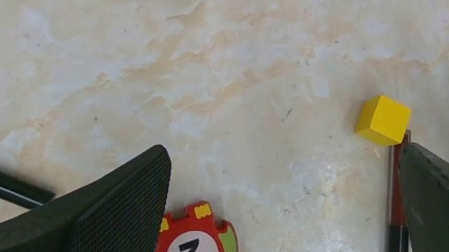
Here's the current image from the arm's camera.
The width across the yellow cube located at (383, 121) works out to 3.3 centimetres.
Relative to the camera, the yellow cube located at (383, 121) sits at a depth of 29.9 centimetres.
